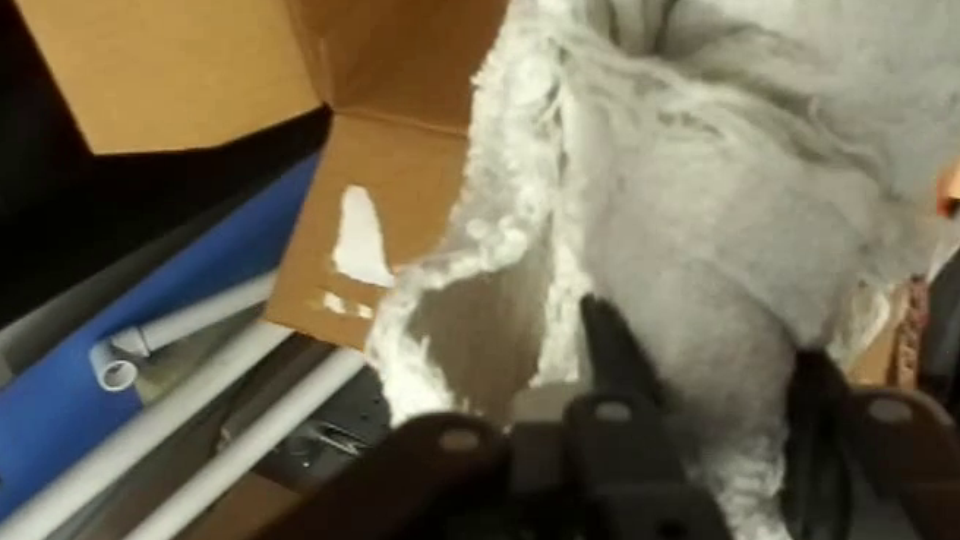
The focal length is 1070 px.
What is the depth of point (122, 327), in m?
1.249
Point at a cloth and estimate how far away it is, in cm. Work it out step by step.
Position in the image: (774, 13)
Opposite edges: (503, 29), (930, 216)
Span in the image = sqrt((930 - 503)^2 + (216 - 29)^2) = 466 px
Physical span: about 6.9 cm
Depth = focal length * physical span / span in the image = 1070 * 6.9 / 466 = 15.8 cm
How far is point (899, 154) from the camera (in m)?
0.153
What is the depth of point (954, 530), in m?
0.097
